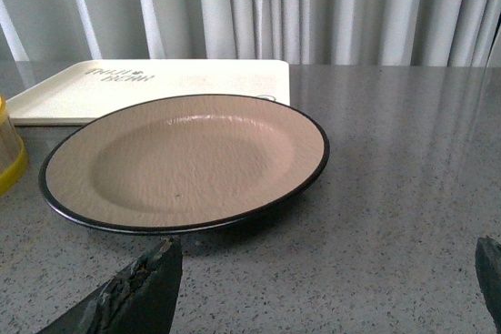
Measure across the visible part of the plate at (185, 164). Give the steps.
True size ≈ 21.4 cm
Edges: (40, 184), (328, 143)
Size in the image = √((328 - 40)² + (184 - 143)²) = 291 px
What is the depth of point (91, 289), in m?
0.229
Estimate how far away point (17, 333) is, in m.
0.203
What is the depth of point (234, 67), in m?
0.665
